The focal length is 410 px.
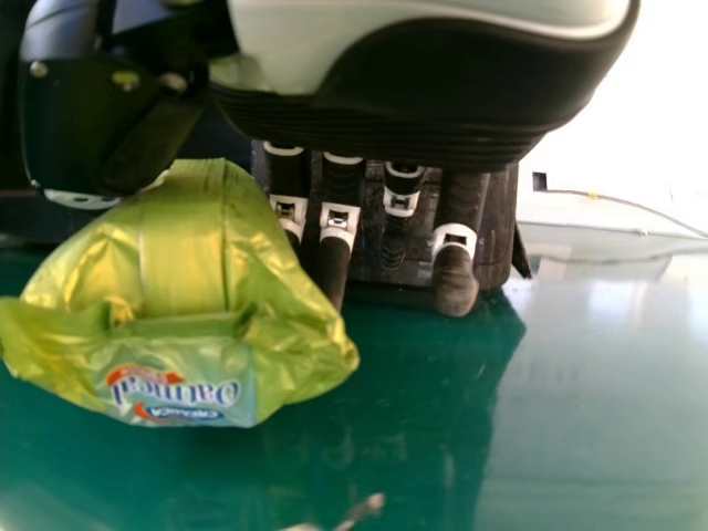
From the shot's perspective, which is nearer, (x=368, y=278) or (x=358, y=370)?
(x=358, y=370)

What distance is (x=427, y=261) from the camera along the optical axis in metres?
0.187

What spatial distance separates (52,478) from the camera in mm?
63

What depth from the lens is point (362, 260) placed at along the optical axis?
0.191 meters

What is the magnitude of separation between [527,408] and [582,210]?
60.1 centimetres

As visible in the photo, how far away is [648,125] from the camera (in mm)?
596

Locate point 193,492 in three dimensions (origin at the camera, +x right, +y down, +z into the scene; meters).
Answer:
(-0.037, 0.053, 0.069)

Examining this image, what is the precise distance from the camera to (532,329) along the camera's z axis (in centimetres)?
16.8

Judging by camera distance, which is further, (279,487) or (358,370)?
(358,370)

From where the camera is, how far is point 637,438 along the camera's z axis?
0.278ft

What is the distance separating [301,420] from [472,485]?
0.047 m

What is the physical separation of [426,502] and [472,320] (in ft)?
0.375

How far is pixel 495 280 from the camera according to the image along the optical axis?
0.187 metres

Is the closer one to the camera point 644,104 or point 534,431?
point 534,431

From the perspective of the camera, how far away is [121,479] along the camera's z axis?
0.069 m

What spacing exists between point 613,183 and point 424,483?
0.698m

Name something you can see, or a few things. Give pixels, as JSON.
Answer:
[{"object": "packet", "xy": [199, 277]}]

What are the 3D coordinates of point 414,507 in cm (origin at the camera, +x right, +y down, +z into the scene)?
(0.9, 5.4, 7.1)
